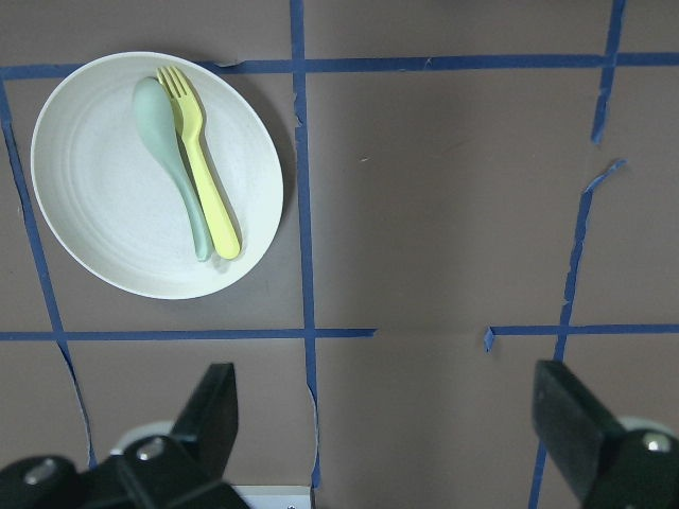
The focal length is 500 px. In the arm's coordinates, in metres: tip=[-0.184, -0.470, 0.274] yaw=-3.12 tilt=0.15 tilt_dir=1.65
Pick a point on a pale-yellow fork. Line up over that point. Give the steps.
Pale-yellow fork: at (207, 171)
Spot straight below the gripper: (365, 184)
Offset right in the picture ≈ -0.129 m
Offset up in the picture ≈ 0.016 m
Picture right, in the arm's axes = (cos(yaw), sin(yaw)) = (cos(-3.12), sin(-3.12)) = (-1.000, -0.022)
Picture up, in the arm's axes = (-sin(yaw), cos(yaw)) = (0.022, -1.000)
Move = offset right * picture right + offset up * picture up = -0.129 * (-1.000, -0.022) + 0.016 * (0.022, -1.000) = (0.129, -0.013) m
Goal = tip + move = (-0.184, -0.470) + (0.129, -0.013) = (-0.055, -0.483) m
Length of the move = sqrt(0.129^2 + (-0.013)^2) = 0.130 m
Lined up before moving (within 0.02 m)? 0.130 >= 0.02, so no
